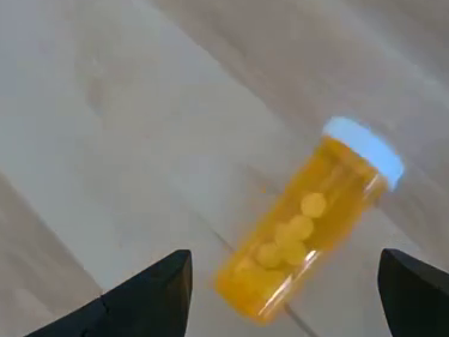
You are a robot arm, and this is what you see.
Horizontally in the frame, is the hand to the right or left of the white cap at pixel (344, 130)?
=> left
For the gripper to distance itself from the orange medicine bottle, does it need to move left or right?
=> left
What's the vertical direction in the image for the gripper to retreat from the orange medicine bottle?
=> down
